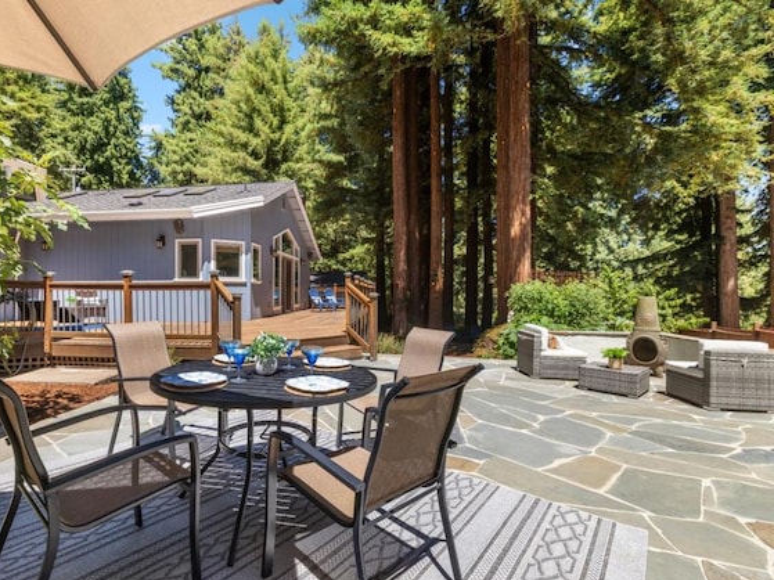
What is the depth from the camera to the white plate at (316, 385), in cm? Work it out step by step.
Edge pixels: (284, 384), (349, 384)
Actual size parallel to the image plane ~ 38.1 cm
Size in pixels = 349 - 284 = 65 px
Focal length ~ 440 px
Depth = focal length * actual size / size in pixels = 440 * 38.1 / 65 = 257.9 cm
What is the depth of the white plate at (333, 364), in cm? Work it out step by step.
Edge pixels: (314, 363), (351, 363)
Actual size parallel to the image plane ~ 26.1 cm
Size in pixels = 351 - 314 = 37 px
Depth = focal length * actual size / size in pixels = 440 * 26.1 / 37 = 310.4 cm
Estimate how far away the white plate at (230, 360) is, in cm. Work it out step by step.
Edge pixels: (212, 359), (253, 359)
Actual size parallel to the image plane ~ 30.9 cm
Size in pixels = 253 - 212 = 41 px
Depth = focal length * actual size / size in pixels = 440 * 30.9 / 41 = 331.6 cm
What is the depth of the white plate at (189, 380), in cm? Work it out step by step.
Edge pixels: (159, 381), (227, 378)
Actual size parallel to the image plane ~ 41.0 cm
Size in pixels = sqrt((227 - 159)**2 + (381 - 378)**2) = 68 px
Depth = focal length * actual size / size in pixels = 440 * 41.0 / 68 = 265.3 cm
